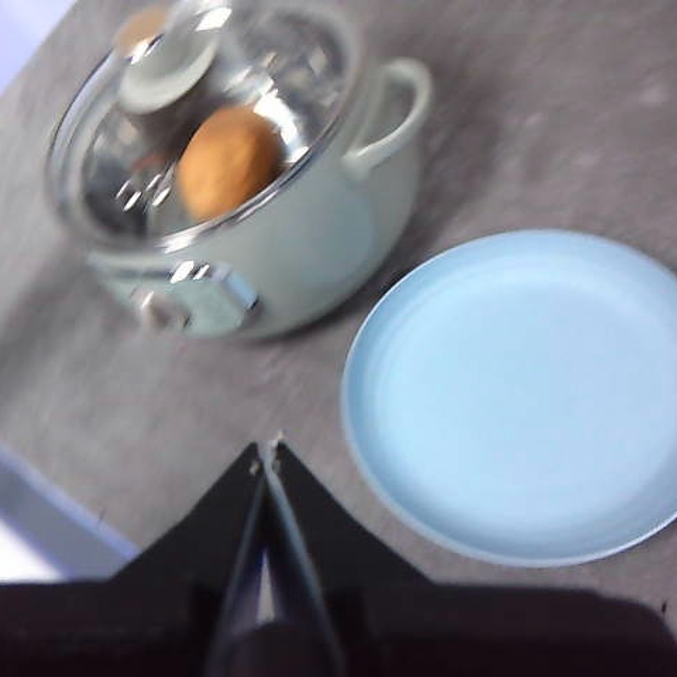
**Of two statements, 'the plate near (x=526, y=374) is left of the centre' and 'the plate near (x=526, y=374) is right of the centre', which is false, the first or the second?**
the first

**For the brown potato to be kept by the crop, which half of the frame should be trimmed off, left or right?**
right

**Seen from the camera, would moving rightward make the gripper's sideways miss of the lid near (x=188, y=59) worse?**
yes

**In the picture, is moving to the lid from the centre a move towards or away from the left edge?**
towards

